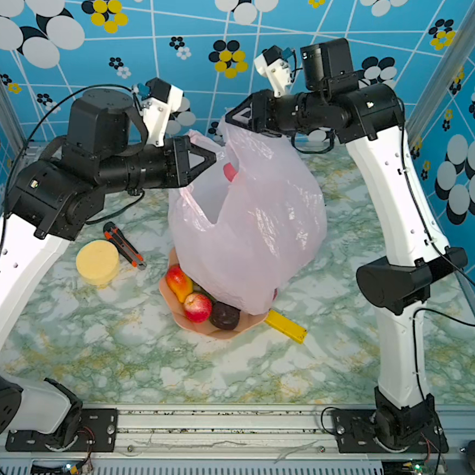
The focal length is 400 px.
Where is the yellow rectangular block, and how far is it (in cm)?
(290, 329), 86.7 cm
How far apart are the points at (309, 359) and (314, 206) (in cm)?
33.0
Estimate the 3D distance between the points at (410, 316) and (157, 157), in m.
0.435
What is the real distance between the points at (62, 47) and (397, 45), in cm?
85.0
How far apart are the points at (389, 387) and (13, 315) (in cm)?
59.3
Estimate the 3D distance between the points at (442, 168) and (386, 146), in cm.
71.9
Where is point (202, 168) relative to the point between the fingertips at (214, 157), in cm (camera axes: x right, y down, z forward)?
-1.8, 1.7, -2.1
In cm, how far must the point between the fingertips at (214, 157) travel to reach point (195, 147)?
4.4
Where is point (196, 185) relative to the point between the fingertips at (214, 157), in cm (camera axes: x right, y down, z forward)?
-2.7, 4.2, -2.2
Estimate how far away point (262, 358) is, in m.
0.839
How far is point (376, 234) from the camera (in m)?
1.028
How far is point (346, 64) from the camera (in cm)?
56.5
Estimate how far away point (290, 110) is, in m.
0.631
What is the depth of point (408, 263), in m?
0.516
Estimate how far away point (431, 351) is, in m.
0.849
